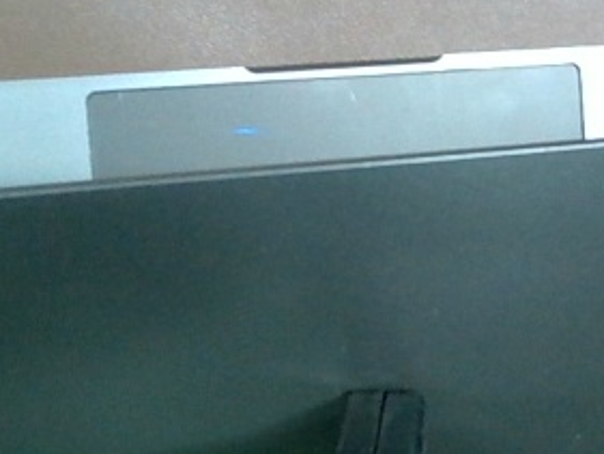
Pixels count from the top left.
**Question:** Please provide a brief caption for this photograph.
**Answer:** Dark panel partly covering a laptop trackpad

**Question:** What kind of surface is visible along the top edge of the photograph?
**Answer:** A plain brownish surface is visible along the top edge.

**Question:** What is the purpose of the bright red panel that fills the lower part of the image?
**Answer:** The panel is dark greenish-grey, not red; its purpose is unclear.

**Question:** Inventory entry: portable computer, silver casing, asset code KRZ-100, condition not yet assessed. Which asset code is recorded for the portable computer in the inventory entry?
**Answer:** The recorded asset code is KRZ-100.

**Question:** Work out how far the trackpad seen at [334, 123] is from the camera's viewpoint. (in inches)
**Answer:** roughly 8.9 in

